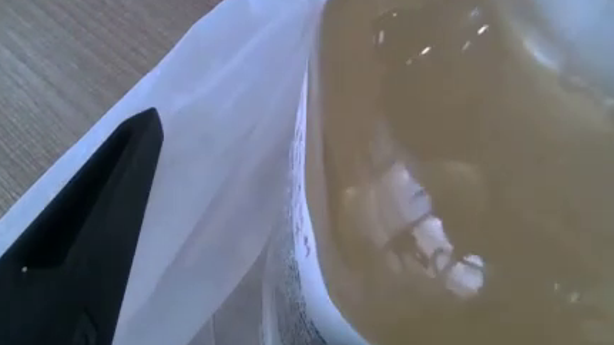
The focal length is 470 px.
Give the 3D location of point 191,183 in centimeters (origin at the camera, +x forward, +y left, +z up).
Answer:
(17.4, 4.3, -0.4)

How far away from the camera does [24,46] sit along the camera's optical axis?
0.656 ft

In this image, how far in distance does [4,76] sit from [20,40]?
0.02 m

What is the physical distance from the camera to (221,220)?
173 mm

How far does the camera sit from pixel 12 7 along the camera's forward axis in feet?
0.68

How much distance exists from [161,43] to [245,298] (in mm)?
123

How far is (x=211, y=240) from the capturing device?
171 millimetres

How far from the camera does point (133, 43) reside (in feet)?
0.69

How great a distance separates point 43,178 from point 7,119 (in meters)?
0.03

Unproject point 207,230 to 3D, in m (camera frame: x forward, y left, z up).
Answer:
(0.172, 0.037, -0.021)

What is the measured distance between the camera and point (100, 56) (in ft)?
0.67

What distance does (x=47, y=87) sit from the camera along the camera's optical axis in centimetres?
19.2

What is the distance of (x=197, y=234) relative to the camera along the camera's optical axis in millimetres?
171

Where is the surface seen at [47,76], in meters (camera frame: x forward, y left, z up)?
(0.195, 0.111, 0.041)

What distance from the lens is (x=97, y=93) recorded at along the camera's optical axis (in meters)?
0.20

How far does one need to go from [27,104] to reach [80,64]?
2.8 centimetres
